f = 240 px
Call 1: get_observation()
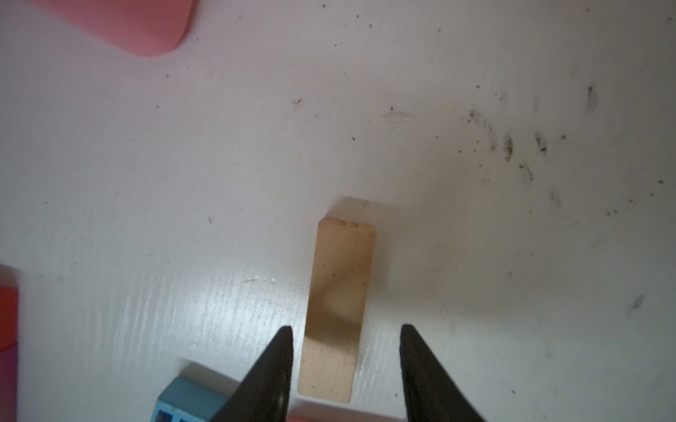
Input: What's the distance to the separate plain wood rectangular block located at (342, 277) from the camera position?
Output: About 10.1 cm.
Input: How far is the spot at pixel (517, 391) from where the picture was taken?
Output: Its depth is about 12.8 cm.
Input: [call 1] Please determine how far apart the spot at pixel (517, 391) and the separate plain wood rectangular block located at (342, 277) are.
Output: roughly 11.7 cm
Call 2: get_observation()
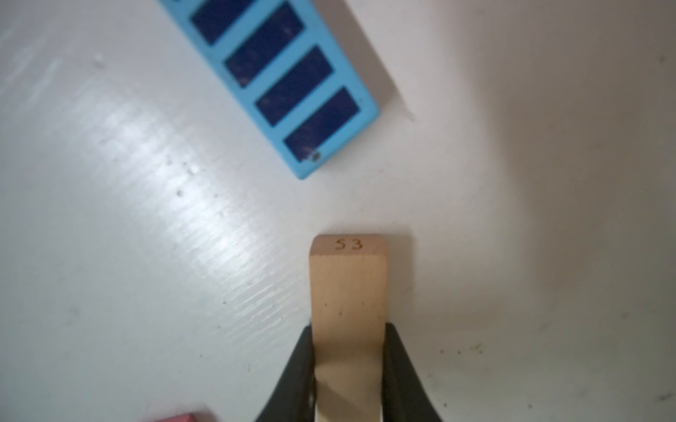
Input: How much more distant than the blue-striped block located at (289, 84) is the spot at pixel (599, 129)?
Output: 2.3 cm farther.
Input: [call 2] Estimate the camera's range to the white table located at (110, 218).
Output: It's 8.2 cm away.
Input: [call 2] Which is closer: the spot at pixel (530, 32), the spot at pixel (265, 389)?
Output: It's the spot at pixel (530, 32).
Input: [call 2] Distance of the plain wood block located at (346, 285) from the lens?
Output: Estimated at 7.4 cm.
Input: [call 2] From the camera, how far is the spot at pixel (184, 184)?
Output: It's 8.0 cm away.
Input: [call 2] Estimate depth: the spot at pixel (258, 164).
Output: The depth is 7.9 cm.
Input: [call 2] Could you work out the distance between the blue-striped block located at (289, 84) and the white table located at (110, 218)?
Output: Close to 7.8 cm.
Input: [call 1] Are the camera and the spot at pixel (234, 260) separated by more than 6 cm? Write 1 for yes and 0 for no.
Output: 1
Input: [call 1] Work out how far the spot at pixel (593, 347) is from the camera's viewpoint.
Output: Estimated at 12.4 cm.
